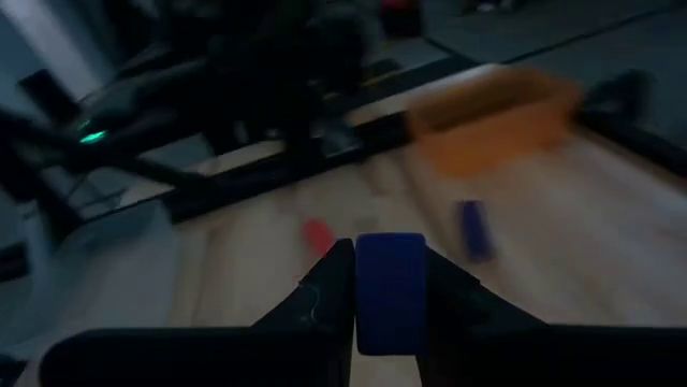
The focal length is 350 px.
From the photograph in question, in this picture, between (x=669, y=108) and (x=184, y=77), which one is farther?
(x=669, y=108)

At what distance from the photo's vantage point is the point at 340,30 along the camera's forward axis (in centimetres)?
31.1

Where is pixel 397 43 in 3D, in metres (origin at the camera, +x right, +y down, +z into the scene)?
(0.542, -1.614, 3.696)

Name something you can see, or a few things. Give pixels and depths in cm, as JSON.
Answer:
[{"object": "purple block", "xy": [391, 290], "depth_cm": 7.5}]

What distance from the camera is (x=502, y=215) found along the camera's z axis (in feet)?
1.212

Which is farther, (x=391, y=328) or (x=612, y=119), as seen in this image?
(x=612, y=119)

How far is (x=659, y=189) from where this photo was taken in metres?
0.341

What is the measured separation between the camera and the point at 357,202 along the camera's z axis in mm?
450

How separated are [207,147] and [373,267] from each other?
2.644 feet

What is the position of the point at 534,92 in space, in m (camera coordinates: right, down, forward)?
(0.262, -0.143, 0.483)

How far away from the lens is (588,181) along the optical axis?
37.5 cm

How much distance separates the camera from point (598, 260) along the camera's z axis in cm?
30.0

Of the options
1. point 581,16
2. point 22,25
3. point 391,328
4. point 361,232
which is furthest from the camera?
point 22,25

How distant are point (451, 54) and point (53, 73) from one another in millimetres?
4912

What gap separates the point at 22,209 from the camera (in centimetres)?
46.0

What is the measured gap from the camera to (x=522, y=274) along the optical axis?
0.310 meters

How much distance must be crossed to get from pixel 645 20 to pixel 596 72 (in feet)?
2.990

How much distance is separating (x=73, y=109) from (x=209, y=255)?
5596mm
